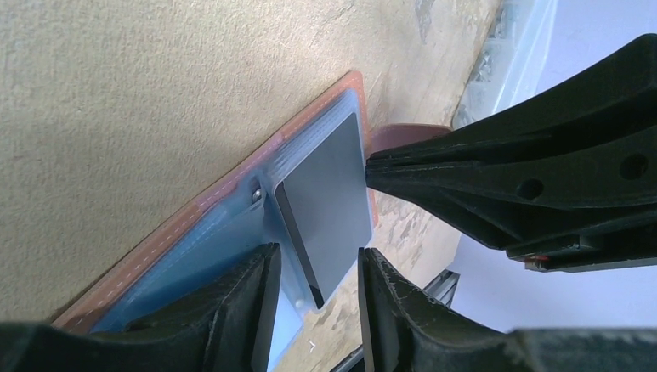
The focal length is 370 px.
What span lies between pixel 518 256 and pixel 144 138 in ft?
0.543

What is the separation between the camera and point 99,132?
88mm

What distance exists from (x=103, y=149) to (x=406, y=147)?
12.5cm

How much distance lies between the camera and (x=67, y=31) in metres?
0.078

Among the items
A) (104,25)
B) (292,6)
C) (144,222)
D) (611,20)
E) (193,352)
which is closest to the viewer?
(193,352)

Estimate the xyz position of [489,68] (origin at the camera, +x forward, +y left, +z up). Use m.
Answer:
(0.343, -0.152, 0.111)

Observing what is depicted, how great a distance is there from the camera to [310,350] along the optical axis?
0.728ft

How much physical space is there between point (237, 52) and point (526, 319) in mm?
617

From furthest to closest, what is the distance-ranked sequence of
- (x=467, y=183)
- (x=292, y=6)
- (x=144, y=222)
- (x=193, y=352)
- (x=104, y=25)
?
(x=467, y=183)
(x=292, y=6)
(x=144, y=222)
(x=104, y=25)
(x=193, y=352)

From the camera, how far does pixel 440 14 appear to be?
0.246m

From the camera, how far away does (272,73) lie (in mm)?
131

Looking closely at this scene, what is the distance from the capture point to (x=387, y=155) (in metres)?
0.179

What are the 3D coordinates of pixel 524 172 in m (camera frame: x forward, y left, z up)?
(0.136, -0.074, 0.005)

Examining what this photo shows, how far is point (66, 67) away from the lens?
0.259ft

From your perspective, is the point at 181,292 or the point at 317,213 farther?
the point at 317,213

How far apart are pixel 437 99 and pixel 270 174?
0.199 meters

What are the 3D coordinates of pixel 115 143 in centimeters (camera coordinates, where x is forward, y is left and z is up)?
(9.2, 5.3, 1.0)

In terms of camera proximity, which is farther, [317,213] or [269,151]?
[317,213]

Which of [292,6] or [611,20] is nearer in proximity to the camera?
[292,6]

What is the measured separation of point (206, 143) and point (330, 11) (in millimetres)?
76

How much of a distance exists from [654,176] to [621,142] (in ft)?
0.050

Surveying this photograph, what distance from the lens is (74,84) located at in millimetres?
81

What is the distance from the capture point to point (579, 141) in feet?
0.431
